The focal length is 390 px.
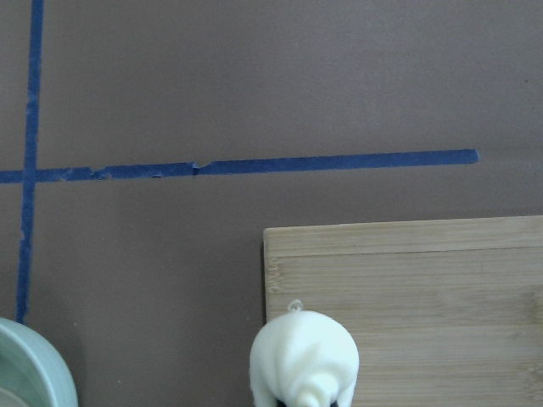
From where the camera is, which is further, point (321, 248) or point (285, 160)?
point (285, 160)

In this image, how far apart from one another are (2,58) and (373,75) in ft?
0.95

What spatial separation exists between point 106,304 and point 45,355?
0.06 metres

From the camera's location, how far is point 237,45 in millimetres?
297

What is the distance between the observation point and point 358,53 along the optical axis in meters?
0.29

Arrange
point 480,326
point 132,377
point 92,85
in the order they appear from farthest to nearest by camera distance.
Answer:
1. point 92,85
2. point 132,377
3. point 480,326

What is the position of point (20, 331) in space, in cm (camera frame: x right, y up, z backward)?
(-15.0, -7.7, -23.2)

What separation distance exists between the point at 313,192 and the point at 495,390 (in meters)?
0.17

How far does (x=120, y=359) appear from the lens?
10.75 inches

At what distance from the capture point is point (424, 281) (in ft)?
0.81

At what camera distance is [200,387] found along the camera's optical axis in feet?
0.87

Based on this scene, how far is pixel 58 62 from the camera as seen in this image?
1.005 feet

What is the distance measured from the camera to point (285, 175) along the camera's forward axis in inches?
11.03

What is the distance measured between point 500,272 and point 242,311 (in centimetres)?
16.8

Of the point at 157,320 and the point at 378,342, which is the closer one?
the point at 378,342

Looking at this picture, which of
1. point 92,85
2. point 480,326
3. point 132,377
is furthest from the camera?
point 92,85

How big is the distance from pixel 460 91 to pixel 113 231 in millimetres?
269

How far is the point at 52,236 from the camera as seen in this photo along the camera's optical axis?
0.947ft

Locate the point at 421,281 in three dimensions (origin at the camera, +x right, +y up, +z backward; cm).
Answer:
(9.4, -5.0, -24.7)

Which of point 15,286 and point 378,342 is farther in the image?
point 15,286

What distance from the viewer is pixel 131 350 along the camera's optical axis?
273 mm

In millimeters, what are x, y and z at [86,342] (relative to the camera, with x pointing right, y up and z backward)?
(-132, -99, -277)

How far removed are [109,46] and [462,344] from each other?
32.7cm
